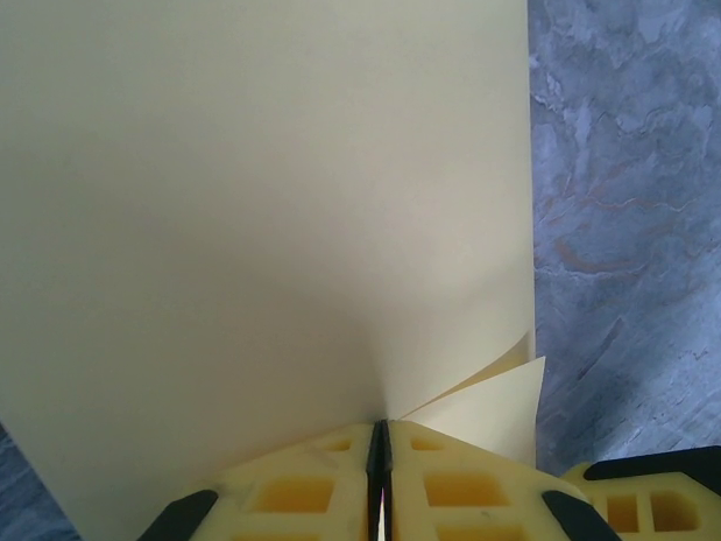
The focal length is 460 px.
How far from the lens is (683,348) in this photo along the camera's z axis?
177 millimetres

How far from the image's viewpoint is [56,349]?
0.057 metres

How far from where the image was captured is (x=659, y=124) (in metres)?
0.119

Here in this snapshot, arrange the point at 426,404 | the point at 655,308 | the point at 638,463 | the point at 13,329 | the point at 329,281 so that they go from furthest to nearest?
the point at 655,308, the point at 638,463, the point at 426,404, the point at 329,281, the point at 13,329

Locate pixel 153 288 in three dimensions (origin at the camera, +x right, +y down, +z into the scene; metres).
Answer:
(-0.027, 0.002, 0.061)

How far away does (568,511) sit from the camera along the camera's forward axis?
56 mm

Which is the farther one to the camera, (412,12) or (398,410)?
(398,410)

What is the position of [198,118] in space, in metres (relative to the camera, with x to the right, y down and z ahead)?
(-0.020, -0.019, 0.058)

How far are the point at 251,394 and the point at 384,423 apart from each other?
2.8 centimetres

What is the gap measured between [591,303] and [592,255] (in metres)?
0.015

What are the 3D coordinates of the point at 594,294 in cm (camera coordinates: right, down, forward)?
(6.6, 0.7, 12.6)

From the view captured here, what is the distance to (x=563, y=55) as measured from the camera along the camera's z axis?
91 millimetres

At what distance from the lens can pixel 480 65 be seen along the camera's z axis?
0.080 meters

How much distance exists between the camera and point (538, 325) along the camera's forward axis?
115 mm

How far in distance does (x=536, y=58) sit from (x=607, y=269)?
0.066 meters

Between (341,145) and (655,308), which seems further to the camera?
(655,308)

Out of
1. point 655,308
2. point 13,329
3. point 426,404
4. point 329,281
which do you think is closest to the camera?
point 13,329

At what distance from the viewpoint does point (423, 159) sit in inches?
3.10

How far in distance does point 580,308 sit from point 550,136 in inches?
2.02

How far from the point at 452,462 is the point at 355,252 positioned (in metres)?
0.036

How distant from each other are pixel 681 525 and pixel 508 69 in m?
0.117

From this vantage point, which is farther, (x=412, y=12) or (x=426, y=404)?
(x=426, y=404)

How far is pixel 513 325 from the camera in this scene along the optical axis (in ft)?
0.355
